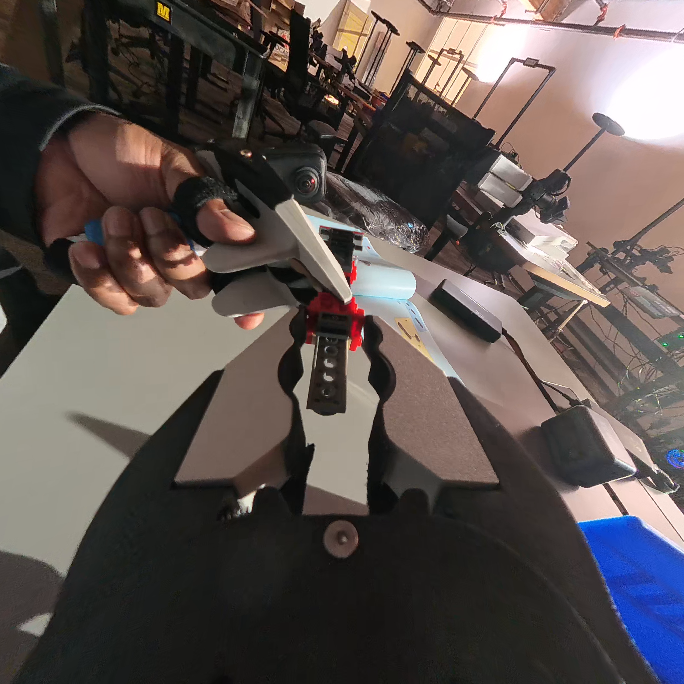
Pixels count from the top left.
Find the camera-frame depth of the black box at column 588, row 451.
About 31.7 cm.

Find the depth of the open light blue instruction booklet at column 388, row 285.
About 39.3 cm.

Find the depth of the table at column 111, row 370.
About 18.4 cm.

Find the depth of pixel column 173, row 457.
About 6.7 cm.

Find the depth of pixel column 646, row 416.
About 230.9 cm.

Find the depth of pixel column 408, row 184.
About 125.5 cm.

